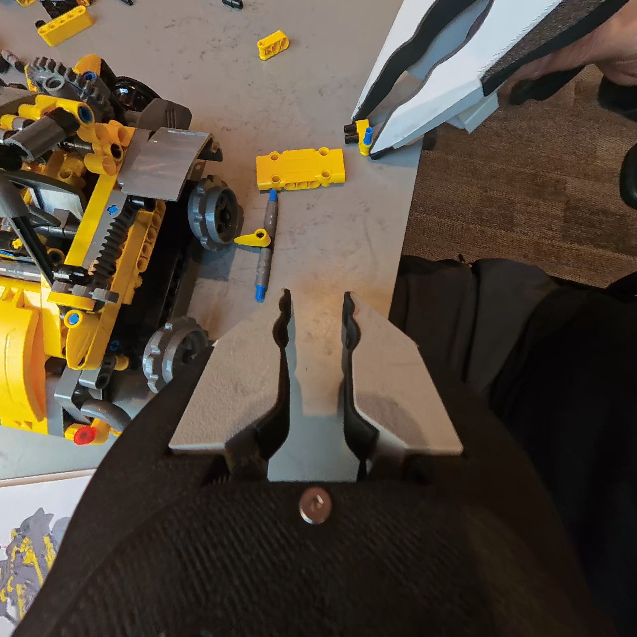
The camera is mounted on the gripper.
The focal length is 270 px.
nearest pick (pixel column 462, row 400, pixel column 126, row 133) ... pixel column 462, row 400
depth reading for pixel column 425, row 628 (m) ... 0.04
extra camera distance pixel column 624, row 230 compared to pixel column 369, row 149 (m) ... 0.71
